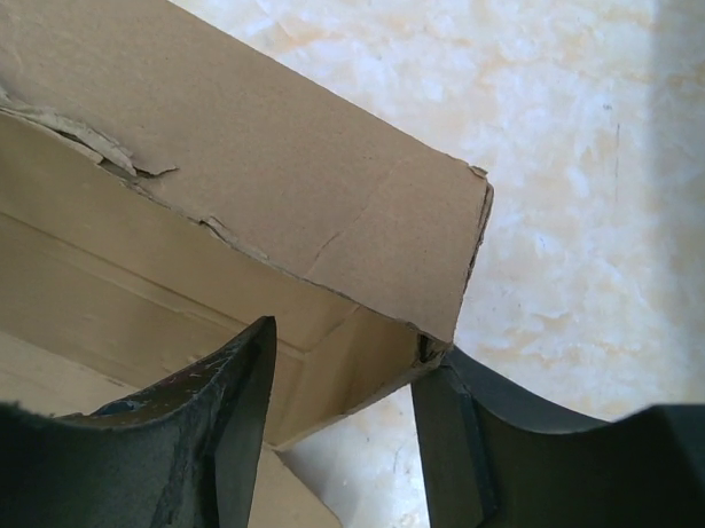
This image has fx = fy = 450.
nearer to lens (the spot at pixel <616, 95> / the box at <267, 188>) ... The box at <267, 188>.
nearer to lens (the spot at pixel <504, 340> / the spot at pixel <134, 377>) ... The spot at pixel <134, 377>.
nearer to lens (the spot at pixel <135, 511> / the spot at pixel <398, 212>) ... The spot at pixel <135, 511>.
